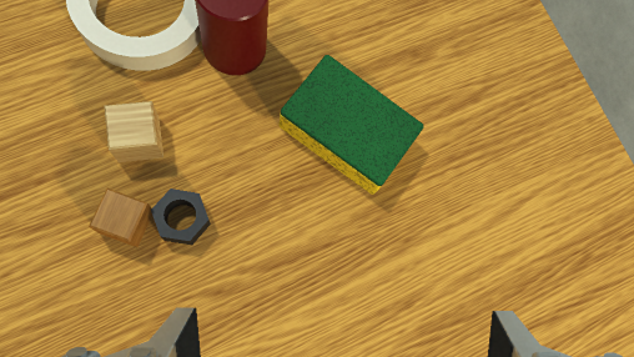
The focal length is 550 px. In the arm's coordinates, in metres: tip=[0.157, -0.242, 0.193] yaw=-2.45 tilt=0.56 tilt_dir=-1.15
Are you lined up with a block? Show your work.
Block: at (133, 131)
Spot straight below the gripper: (284, 333)
Offset right in the image: about -0.119 m
Offset up in the image: about 0.149 m
Image right, in the arm's axes = (cos(yaw), sin(yaw)) = (cos(-2.45), sin(-2.45)) = (-0.770, -0.638)
Image up, in the arm's axes = (-sin(yaw), cos(yaw)) = (0.638, -0.770)
Move = offset right * image right + offset up * image up = -0.119 * (-0.770, -0.638) + 0.149 * (0.638, -0.770) = (0.187, -0.039) m
Target = tip + move = (0.157, -0.242) + (0.187, -0.039) = (0.344, -0.281) m
Length of the move = sqrt(0.187^2 + (-0.039)^2) = 0.191 m
Lined up (within 0.02 m)? 0.191 >= 0.02, so no
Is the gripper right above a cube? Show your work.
Cube: at (121, 218)
Spot straight below the gripper: (284, 333)
Offset right in the image: about -0.124 m
Offset up in the image: about 0.083 m
Image right, in the arm's axes = (cos(yaw), sin(yaw)) = (cos(-2.45), sin(-2.45)) = (-0.770, -0.638)
Image up, in the arm's axes = (-sin(yaw), cos(yaw)) = (0.638, -0.770)
Move = offset right * image right + offset up * image up = -0.124 * (-0.770, -0.638) + 0.083 * (0.638, -0.770) = (0.148, 0.015) m
Target = tip + move = (0.157, -0.242) + (0.148, 0.015) = (0.305, -0.227) m
Length of the move = sqrt(0.148^2 + 0.015^2) = 0.149 m
Lined up (within 0.02 m)? 0.149 >= 0.02, so no
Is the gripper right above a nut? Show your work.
Nut: at (172, 202)
Spot straight below the gripper: (284, 333)
Offset right in the image: about -0.090 m
Offset up in the image: about 0.099 m
Image right, in the arm's axes = (cos(yaw), sin(yaw)) = (cos(-2.45), sin(-2.45)) = (-0.770, -0.638)
Image up, in the arm's axes = (-sin(yaw), cos(yaw)) = (0.638, -0.770)
Move = offset right * image right + offset up * image up = -0.090 * (-0.770, -0.638) + 0.099 * (0.638, -0.770) = (0.132, -0.019) m
Target = tip + move = (0.157, -0.242) + (0.132, -0.019) = (0.289, -0.261) m
Length of the move = sqrt(0.132^2 + (-0.019)^2) = 0.133 m
Lined up (within 0.02 m)? 0.133 >= 0.02, so no
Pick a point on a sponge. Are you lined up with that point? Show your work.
Sponge: at (349, 124)
Spot straight below the gripper: (284, 333)
Offset right in the image: about 0.047 m
Offset up in the image: about 0.166 m
Image right, in the arm's axes = (cos(yaw), sin(yaw)) = (cos(-2.45), sin(-2.45)) = (-0.770, -0.638)
Image up, in the arm's axes = (-sin(yaw), cos(yaw)) = (0.638, -0.770)
Move = offset right * image right + offset up * image up = 0.047 * (-0.770, -0.638) + 0.166 * (0.638, -0.770) = (0.070, -0.158) m
Target = tip + move = (0.157, -0.242) + (0.070, -0.158) = (0.227, -0.400) m
Length of the move = sqrt(0.070^2 + (-0.158)^2) = 0.173 m
Lined up (within 0.02 m)? 0.173 >= 0.02, so no
